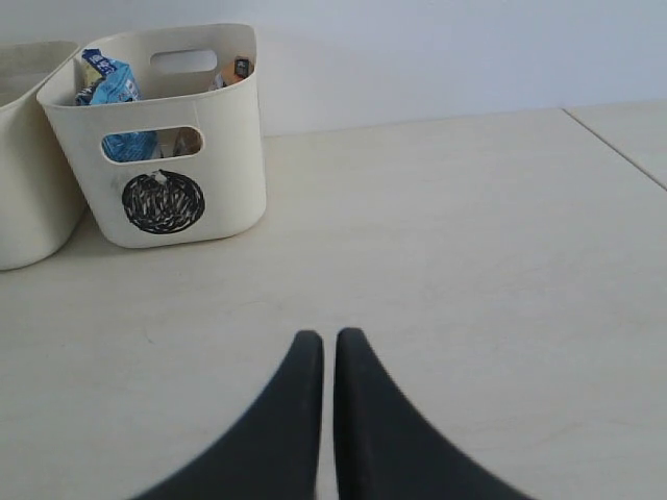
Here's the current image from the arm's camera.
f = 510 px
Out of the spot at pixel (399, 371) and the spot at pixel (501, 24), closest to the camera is the spot at pixel (399, 371).
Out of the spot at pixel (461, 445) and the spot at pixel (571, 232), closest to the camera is the spot at pixel (461, 445).
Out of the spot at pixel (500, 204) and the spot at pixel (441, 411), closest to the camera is the spot at pixel (441, 411).
